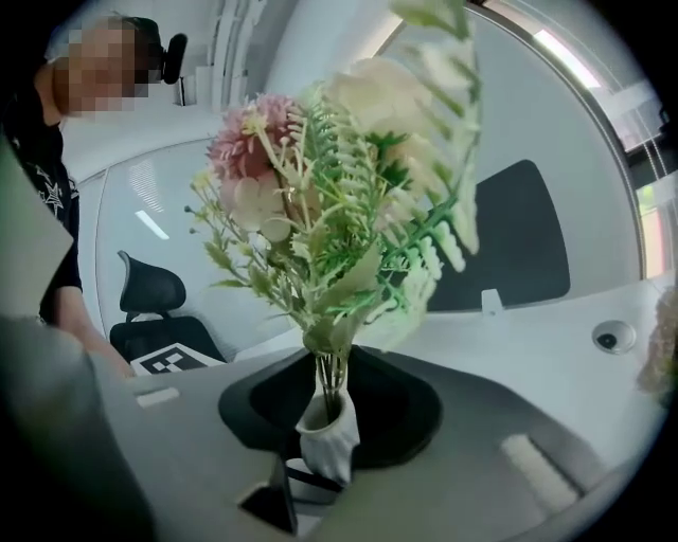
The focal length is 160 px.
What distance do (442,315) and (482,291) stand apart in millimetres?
125

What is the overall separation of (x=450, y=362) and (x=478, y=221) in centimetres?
25.0

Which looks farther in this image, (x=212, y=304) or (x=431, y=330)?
(x=212, y=304)

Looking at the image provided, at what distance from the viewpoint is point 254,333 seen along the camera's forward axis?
2.713 feet

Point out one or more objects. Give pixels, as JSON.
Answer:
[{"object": "office chair", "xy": [158, 307]}]

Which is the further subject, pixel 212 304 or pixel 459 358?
pixel 212 304

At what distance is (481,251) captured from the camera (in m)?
0.241

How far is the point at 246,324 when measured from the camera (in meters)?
0.819

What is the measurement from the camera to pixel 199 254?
76.7 centimetres

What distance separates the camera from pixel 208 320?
727 mm

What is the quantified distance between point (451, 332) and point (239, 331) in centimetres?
97.8

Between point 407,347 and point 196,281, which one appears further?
point 196,281

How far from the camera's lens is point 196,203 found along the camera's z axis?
0.784 m

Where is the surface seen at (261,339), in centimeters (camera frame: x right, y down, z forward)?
(-44.6, 42.2, 83.5)

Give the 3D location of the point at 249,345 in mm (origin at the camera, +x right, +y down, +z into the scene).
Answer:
(-508, 454, 801)

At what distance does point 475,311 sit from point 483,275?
9.0cm

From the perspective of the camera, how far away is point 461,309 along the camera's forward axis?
309 millimetres

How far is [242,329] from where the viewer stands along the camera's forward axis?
80.2 cm
